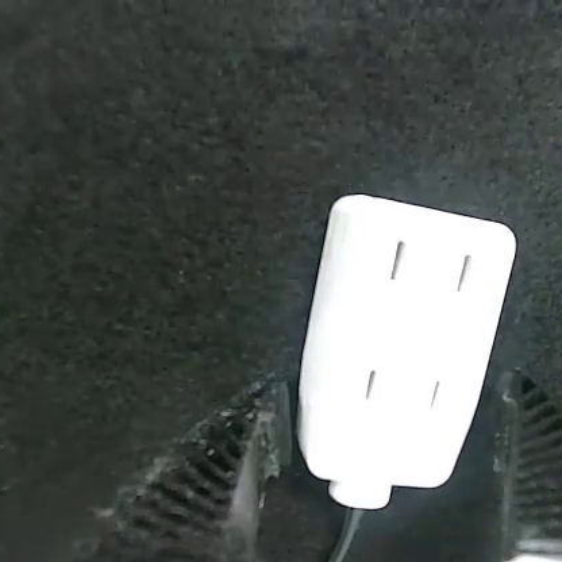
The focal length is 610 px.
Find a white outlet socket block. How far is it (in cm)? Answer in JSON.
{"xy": [400, 338], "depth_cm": 10.3}
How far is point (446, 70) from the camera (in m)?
0.116
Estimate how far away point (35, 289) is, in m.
0.114
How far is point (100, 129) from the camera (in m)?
0.111
